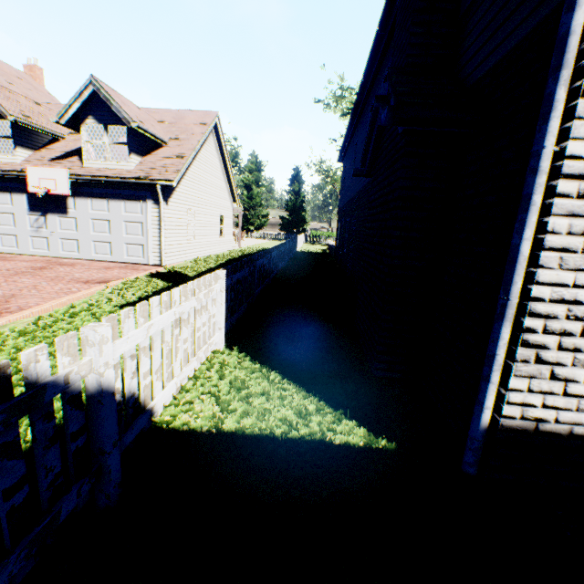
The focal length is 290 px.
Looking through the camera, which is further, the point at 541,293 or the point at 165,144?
the point at 165,144

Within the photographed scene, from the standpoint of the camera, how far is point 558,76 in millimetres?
1830

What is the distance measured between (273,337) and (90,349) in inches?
143

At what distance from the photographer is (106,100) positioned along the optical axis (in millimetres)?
11141

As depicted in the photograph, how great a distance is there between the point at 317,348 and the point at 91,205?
12536 mm

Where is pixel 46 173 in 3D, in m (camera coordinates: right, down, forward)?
(-9.84, -4.75, 11.73)

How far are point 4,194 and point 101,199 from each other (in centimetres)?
442

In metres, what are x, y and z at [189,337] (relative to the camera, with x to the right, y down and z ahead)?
(-1.28, 0.56, 3.63)

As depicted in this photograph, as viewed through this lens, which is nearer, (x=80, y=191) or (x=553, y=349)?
(x=553, y=349)

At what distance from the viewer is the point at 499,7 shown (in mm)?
2740

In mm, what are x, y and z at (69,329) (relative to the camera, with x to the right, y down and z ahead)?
(-3885, 662, 5105)

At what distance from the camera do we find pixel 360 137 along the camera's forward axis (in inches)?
471

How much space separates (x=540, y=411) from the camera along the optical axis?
223 cm

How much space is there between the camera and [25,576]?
5.64 feet

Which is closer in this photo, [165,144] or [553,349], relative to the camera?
[553,349]

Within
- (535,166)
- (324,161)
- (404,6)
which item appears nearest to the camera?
(535,166)

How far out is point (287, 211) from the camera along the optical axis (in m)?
49.9

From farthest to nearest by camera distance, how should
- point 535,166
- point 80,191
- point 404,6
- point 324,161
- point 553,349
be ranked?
point 324,161, point 80,191, point 404,6, point 553,349, point 535,166

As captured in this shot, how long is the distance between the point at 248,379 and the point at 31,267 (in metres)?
11.4

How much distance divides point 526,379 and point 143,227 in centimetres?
1344

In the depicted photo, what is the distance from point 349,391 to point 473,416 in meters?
1.60

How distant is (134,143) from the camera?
1209 centimetres

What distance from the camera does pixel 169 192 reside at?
12.3 m
